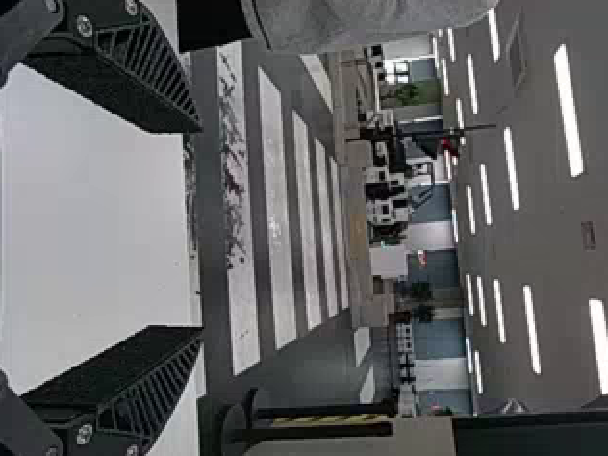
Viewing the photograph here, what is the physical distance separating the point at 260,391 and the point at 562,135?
146.46 inches

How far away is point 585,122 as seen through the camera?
134.01 inches

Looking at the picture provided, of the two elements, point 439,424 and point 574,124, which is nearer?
point 439,424

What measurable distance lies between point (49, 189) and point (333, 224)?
5.44m

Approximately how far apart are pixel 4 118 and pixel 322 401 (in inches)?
171.23

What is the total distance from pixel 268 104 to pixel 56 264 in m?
3.30

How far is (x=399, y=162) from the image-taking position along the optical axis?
33.053 feet

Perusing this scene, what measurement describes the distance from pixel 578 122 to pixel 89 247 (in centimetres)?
422.8

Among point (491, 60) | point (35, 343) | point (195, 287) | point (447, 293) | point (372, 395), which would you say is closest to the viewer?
point (35, 343)

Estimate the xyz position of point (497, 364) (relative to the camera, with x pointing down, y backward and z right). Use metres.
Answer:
(2.980, -8.669, 4.203)

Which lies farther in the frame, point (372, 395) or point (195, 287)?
point (372, 395)

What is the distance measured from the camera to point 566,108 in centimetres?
371.6

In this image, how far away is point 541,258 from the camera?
500.3 centimetres

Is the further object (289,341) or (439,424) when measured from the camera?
(289,341)

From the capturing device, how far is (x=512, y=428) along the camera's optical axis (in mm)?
1355

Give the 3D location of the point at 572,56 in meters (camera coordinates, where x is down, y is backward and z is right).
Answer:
(-1.574, -3.557, 2.454)

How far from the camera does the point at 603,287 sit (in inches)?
131.98

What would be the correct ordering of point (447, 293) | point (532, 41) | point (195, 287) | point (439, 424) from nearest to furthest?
point (195, 287)
point (439, 424)
point (532, 41)
point (447, 293)

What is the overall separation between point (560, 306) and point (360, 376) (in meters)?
3.43

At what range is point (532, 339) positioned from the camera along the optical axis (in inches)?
225.07

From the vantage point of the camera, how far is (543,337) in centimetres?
523.2

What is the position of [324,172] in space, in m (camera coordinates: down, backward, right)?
(-0.745, -5.587, 0.282)

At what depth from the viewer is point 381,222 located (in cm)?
943.8
